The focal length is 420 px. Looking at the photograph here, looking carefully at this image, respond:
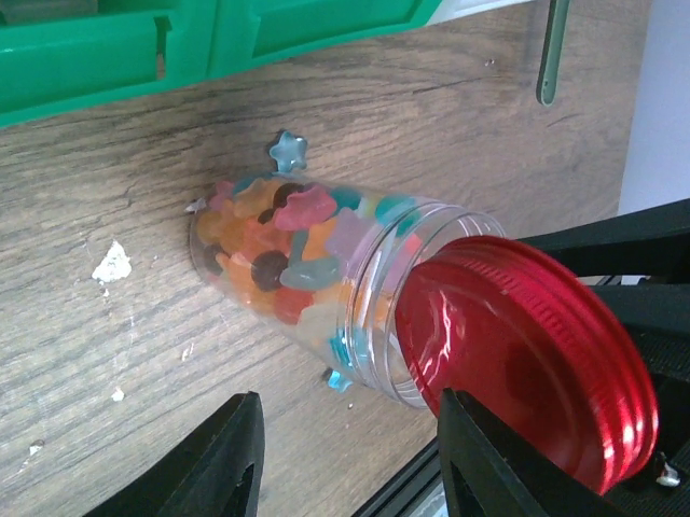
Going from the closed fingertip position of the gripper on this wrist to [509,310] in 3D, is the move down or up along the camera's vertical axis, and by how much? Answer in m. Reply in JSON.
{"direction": "up", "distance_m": 0.025}

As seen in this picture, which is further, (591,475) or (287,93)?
(287,93)

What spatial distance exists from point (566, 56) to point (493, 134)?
5.19 inches

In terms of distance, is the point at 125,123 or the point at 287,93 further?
the point at 287,93

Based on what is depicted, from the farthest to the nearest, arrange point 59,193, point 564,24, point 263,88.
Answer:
point 564,24
point 263,88
point 59,193

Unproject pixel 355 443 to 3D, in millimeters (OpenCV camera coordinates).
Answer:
(4, 133, 309)

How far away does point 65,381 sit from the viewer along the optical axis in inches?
6.64

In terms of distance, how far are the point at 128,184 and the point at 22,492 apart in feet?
0.430

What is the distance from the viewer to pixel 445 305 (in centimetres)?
9.7

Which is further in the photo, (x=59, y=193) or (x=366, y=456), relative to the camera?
(x=366, y=456)

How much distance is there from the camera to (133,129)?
0.536ft

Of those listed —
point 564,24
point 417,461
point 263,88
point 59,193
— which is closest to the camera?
point 59,193

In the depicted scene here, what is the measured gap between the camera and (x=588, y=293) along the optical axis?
0.082 m

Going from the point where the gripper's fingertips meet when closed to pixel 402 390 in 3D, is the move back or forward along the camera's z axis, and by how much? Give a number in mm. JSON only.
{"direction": "forward", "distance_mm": 28}

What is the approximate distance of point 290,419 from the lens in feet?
0.851

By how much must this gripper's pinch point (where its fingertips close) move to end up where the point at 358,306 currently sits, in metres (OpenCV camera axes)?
(0.002, -0.022, 0.027)

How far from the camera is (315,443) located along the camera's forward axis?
28.0 centimetres

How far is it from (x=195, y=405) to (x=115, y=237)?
0.094 metres

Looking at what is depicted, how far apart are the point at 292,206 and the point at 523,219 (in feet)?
1.023

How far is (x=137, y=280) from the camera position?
0.178 meters

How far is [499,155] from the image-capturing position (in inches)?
13.61

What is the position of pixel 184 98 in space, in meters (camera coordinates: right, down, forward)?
(-0.068, -0.068, 0.173)

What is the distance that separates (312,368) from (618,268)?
189mm

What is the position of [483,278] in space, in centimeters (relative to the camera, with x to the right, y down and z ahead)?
(2.8, 0.3, 8.8)

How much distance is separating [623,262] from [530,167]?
30.7 centimetres

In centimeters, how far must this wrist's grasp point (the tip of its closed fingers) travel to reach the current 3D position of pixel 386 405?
24.3

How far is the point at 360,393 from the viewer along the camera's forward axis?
299mm
